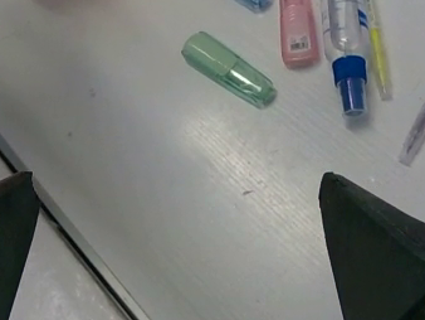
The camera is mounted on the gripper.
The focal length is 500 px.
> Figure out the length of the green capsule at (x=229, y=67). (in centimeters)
Approximately 8.8 centimeters
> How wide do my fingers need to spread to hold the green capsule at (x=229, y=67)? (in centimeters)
Approximately 2.7 centimeters
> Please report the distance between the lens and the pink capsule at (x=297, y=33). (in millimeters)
Approximately 373 millimeters
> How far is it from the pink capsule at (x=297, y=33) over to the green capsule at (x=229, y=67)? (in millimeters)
Approximately 57 millimeters
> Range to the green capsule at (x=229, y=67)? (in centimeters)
Approximately 38.1 centimeters
